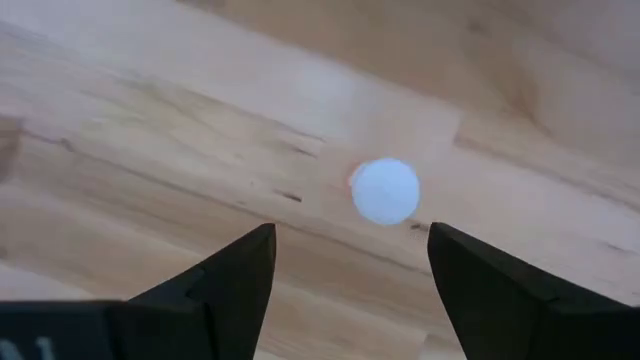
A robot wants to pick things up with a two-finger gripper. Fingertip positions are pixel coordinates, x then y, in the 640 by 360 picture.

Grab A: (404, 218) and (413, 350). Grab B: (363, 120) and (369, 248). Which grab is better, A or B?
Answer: B

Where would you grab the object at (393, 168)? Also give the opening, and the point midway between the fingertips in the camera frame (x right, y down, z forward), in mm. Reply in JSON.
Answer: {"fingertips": [[350, 229], [394, 139]], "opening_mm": 48, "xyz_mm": [24, 1, 158]}

